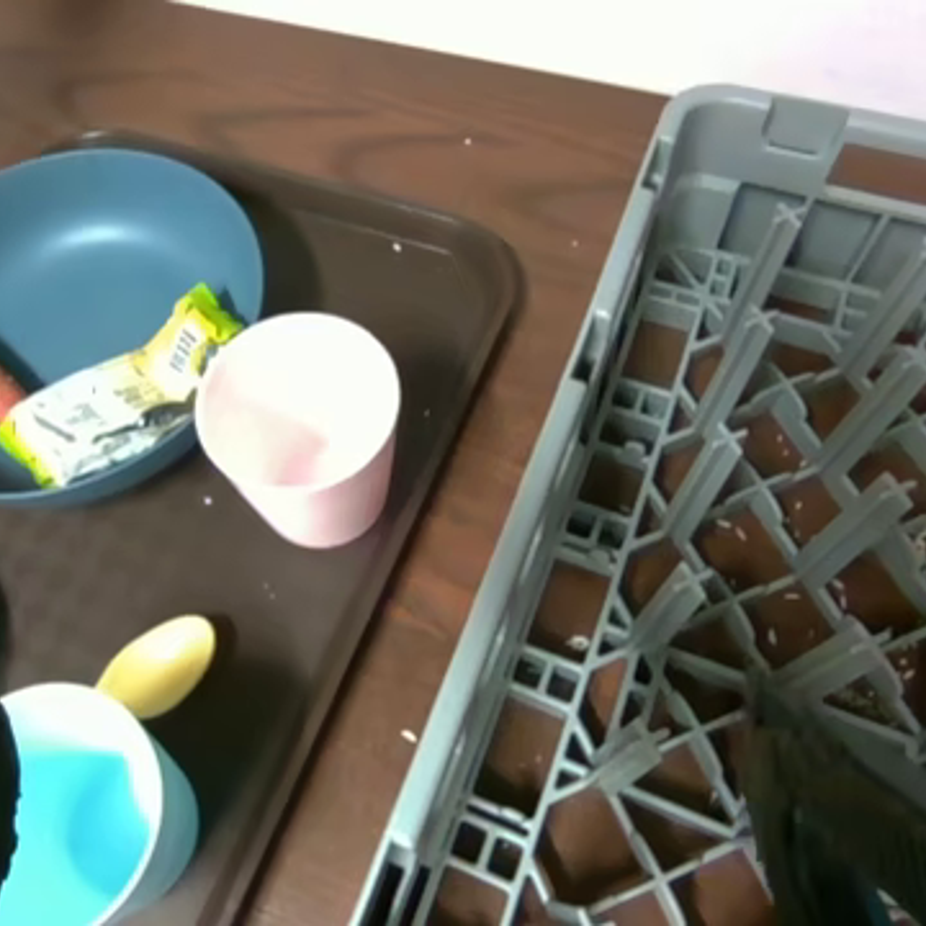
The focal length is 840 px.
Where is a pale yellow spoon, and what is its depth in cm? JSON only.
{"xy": [155, 670], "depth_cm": 33.9}
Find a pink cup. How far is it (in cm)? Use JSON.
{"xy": [299, 389], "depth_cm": 34.4}
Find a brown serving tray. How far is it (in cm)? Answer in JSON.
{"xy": [81, 574], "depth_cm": 37.5}
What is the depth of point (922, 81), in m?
0.420
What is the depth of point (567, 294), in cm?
42.1
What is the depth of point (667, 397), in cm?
37.2
